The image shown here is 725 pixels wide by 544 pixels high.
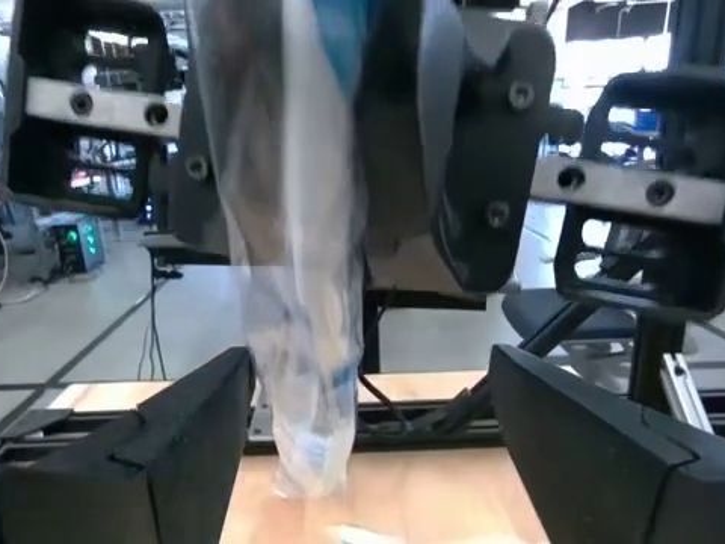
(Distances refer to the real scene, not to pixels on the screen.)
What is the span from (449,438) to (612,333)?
1.598 meters

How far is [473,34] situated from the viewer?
10.3 cm

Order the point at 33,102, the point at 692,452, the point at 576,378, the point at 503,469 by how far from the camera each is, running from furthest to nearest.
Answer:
the point at 503,469
the point at 33,102
the point at 576,378
the point at 692,452

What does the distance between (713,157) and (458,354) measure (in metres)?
2.508

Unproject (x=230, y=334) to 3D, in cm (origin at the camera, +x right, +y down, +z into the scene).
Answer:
(-82.1, 38.8, 296.2)

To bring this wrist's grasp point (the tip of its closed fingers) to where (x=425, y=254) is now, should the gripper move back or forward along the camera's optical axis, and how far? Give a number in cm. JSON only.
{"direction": "back", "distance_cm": 1.7}

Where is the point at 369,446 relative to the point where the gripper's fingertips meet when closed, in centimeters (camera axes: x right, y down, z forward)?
(0.6, 17.4, 43.4)

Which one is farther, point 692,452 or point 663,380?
point 663,380

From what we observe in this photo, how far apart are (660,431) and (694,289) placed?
70 millimetres

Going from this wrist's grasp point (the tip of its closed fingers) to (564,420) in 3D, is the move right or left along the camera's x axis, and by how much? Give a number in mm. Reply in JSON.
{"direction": "right", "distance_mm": 31}

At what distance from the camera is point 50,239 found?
162.87 inches

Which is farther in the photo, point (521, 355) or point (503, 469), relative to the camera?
point (503, 469)

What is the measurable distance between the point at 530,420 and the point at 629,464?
24mm

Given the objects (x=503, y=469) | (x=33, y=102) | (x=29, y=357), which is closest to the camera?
(x=33, y=102)

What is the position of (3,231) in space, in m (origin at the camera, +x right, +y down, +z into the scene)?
(-3.060, -0.342, 3.899)

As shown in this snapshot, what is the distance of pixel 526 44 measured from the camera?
104 mm

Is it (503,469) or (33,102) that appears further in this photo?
(503,469)

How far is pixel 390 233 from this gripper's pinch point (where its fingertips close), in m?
0.038

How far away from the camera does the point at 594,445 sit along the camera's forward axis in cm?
7.3

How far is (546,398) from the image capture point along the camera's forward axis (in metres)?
0.085

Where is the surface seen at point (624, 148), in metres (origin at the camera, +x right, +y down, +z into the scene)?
(0.067, -0.032, 0.132)

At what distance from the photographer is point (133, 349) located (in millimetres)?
2765

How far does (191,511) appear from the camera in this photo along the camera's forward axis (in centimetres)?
7.0

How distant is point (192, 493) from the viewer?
7.1 centimetres

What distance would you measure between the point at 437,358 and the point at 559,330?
204.8cm

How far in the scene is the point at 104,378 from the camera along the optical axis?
95.25 inches
